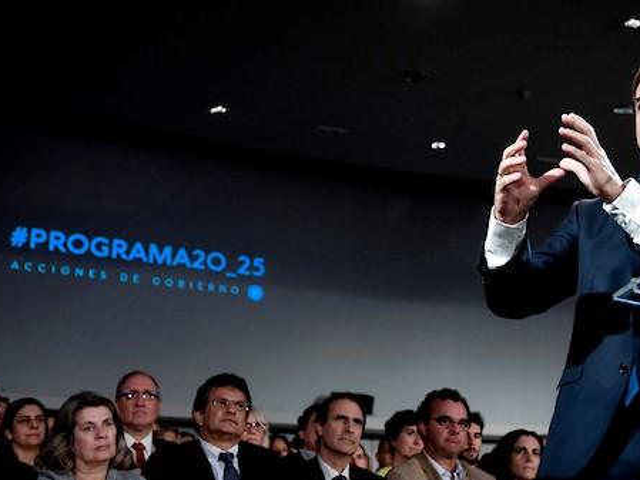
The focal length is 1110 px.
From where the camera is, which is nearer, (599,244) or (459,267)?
(599,244)

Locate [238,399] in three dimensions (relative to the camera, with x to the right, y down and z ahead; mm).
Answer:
(-397, 780, 5437)

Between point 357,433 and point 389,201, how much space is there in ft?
16.6

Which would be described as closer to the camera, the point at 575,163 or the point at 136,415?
the point at 575,163

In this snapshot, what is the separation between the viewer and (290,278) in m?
9.86

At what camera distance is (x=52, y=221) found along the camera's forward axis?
910 cm

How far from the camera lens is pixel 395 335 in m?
10.00

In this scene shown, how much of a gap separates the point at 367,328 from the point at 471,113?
91.7 inches

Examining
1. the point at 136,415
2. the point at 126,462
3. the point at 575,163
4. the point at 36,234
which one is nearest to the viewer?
the point at 575,163

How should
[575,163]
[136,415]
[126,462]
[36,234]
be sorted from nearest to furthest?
[575,163] → [126,462] → [136,415] → [36,234]

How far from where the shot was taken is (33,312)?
29.1 ft

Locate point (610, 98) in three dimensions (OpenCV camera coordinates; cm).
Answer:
(219, -107, 829)

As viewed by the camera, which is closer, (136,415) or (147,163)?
(136,415)

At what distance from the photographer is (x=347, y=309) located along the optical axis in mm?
9959

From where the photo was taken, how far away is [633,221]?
155 cm

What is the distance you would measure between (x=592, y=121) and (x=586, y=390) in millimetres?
7407

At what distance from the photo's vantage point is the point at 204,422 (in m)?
5.37

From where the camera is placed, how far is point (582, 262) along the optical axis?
5.76 ft

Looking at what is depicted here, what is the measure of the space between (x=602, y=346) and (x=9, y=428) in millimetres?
4573

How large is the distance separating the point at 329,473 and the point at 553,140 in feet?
15.3

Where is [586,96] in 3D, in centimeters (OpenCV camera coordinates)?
(200, -108, 825)

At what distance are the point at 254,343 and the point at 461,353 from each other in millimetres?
1951

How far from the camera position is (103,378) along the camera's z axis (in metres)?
8.93
